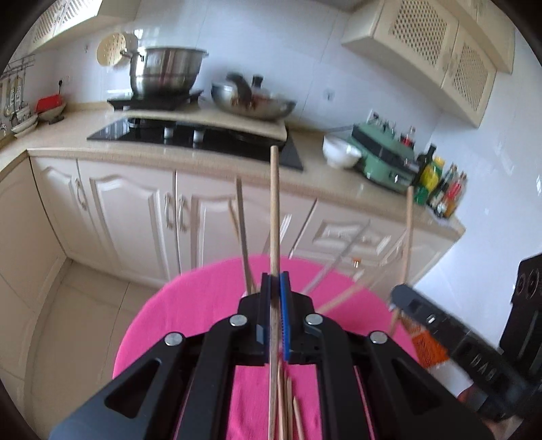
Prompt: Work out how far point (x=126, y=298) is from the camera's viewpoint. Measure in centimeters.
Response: 86.8 centimeters

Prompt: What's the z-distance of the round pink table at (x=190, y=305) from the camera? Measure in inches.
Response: 12.2 inches

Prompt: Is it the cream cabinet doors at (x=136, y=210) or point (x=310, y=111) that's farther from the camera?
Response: point (x=310, y=111)

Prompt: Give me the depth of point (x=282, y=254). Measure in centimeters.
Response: 74.2 centimeters

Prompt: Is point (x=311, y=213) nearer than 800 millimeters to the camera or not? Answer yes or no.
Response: yes

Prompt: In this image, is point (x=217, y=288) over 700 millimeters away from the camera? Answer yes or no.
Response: no

